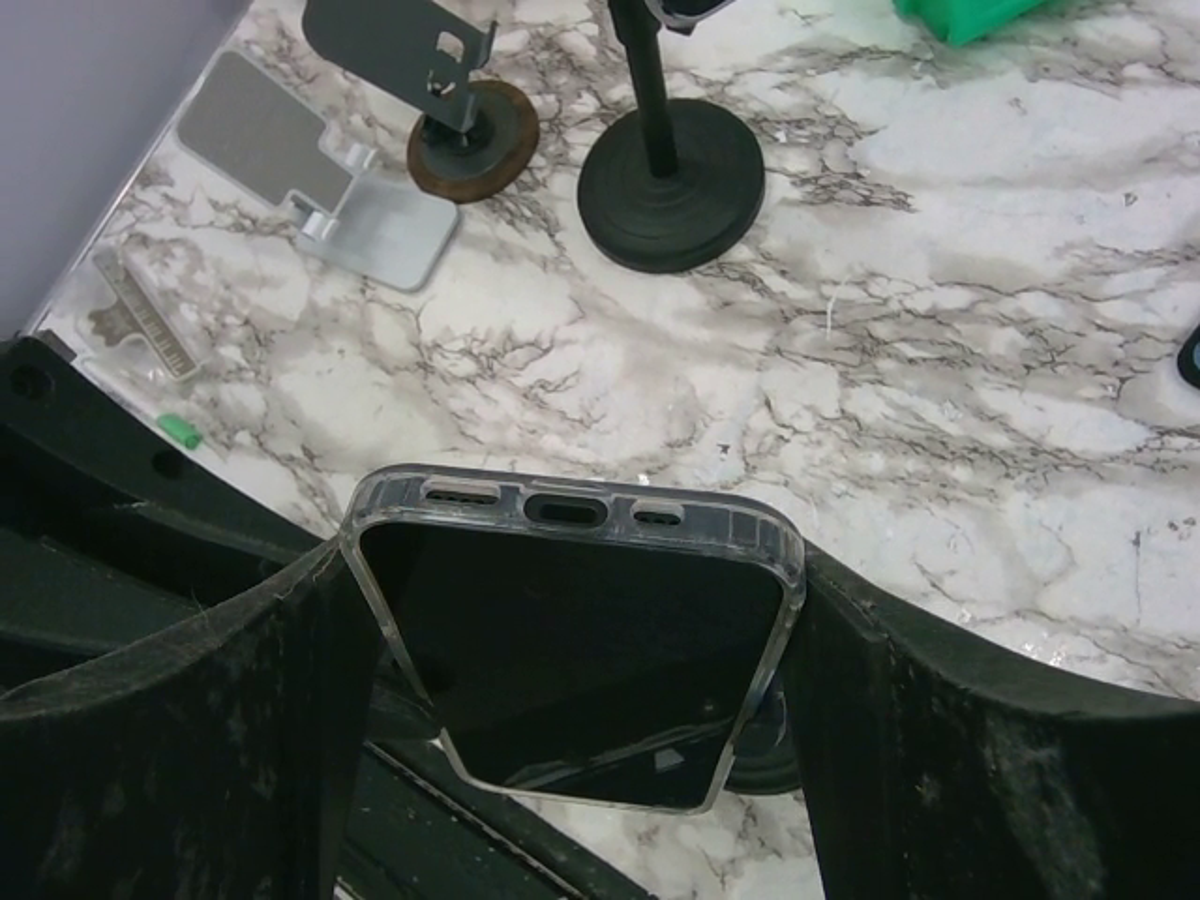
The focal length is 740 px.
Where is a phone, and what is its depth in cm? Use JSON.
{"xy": [589, 632], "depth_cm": 12.9}
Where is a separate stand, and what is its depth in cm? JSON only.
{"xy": [672, 182], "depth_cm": 42.2}
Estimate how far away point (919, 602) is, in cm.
34.9
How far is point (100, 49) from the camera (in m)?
0.56
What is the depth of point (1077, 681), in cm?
7.5
